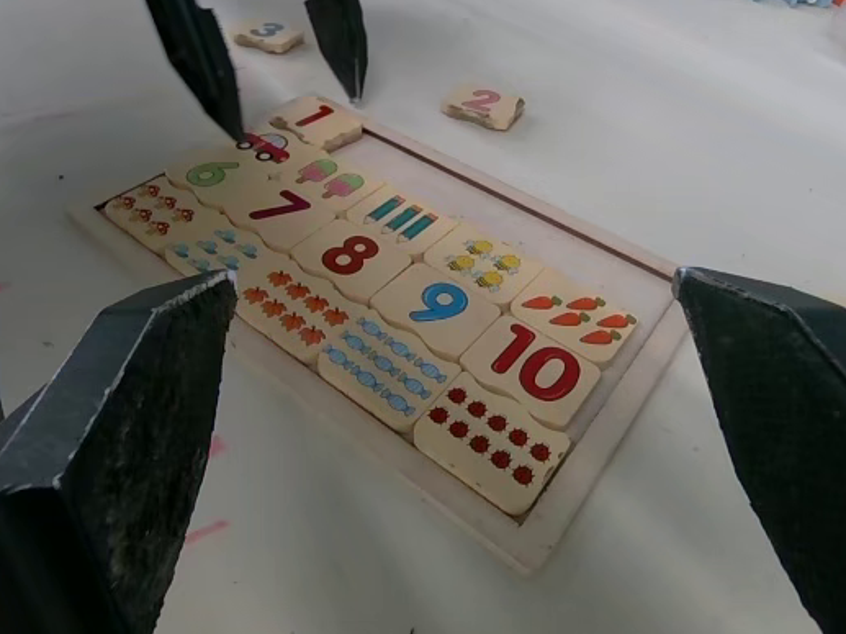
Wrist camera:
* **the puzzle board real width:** 6.2 inches
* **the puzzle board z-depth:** 9.3 inches
